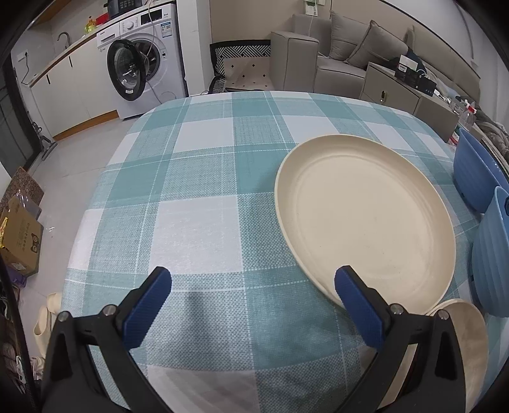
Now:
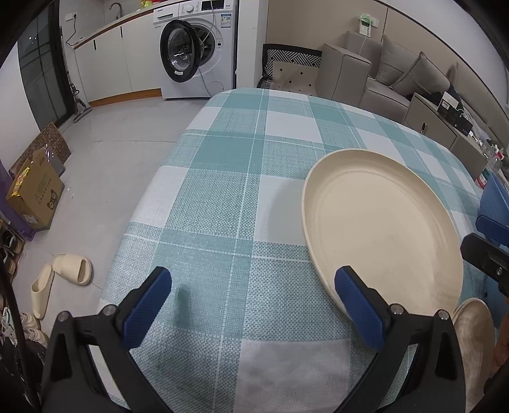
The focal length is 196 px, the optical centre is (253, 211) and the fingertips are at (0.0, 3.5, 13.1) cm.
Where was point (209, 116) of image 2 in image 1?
[127, 145]
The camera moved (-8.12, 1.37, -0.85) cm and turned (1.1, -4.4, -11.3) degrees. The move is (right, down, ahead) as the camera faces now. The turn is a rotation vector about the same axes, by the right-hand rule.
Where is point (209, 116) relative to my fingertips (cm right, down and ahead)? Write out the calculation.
Same point in image 1: (127, 145)
Lens distortion: too large to triangulate
Depth ~ 25.9 cm
Right of the camera ~ -6.4 cm
Down from the camera ~ -14.0 cm
Offset = (right, down, depth) - fingertips = (-6.4, -14.0, 25.9) - (0.0, 3.5, 13.1) = (-6.4, -17.5, 12.8) cm
Between the fingers? no
